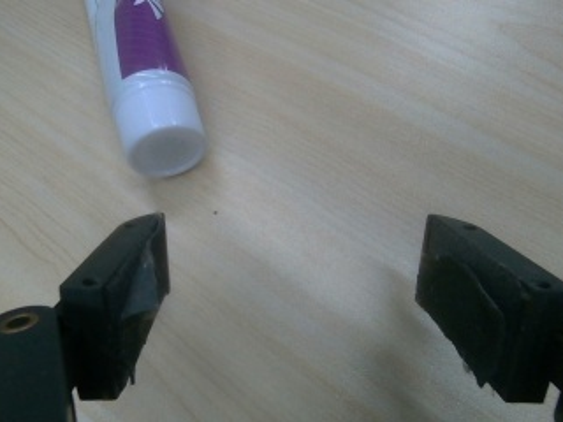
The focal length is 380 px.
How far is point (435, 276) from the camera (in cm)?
8.5
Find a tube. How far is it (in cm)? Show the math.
Pixel: (148, 87)
Endpoints: (108, 93), (184, 73)
Size in the image = sqrt((184 - 108)**2 + (93 - 73)**2) = 79 px
Real size ~ 2.6 cm
Distance = focal length * real size / size in the image = 380 * 2.6 / 79 = 12.5 cm
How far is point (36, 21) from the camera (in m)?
0.183
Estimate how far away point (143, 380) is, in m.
0.115
